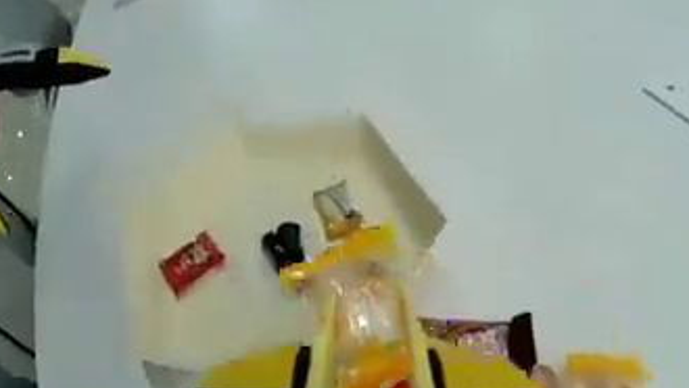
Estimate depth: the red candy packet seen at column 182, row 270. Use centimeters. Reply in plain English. In this image, the depth of the red candy packet seen at column 182, row 270 is roughly 26.3 centimeters.
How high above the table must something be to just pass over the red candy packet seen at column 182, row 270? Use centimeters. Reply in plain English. The top of the red candy packet seen at column 182, row 270 is 1.8 centimeters above the table.
